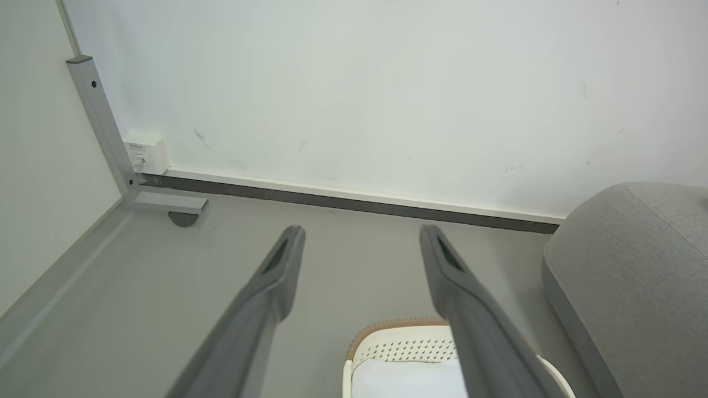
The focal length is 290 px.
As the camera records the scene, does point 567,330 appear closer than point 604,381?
No

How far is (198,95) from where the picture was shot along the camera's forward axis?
0.693 metres

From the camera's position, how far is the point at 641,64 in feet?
2.005

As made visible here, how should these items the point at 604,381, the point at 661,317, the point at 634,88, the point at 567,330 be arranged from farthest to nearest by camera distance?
the point at 634,88, the point at 567,330, the point at 604,381, the point at 661,317

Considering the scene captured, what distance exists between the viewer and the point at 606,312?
1.561ft

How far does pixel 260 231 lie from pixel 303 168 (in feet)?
0.677

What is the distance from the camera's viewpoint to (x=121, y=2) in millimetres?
580

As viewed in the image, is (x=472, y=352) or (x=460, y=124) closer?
(x=472, y=352)

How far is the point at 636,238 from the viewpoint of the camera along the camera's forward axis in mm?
456

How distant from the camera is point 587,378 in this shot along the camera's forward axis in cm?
53.6

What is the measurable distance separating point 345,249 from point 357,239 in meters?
0.050

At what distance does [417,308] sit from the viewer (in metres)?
0.627

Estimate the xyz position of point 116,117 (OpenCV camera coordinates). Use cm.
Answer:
(-61.3, -21.2, 72.7)

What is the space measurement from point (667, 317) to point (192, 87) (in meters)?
0.992

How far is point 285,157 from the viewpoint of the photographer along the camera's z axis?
2.573ft

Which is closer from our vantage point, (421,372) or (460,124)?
(421,372)

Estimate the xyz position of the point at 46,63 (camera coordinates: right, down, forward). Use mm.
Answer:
(-509, -227, 453)

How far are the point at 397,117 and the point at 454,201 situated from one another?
1.043 ft

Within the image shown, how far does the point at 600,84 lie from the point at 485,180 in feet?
1.083

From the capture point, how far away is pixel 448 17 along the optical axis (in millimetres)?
584

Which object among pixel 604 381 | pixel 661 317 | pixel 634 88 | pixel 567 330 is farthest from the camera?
pixel 634 88

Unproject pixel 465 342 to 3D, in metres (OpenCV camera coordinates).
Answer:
(0.027, 0.035, 0.068)

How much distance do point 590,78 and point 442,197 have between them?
0.438 meters
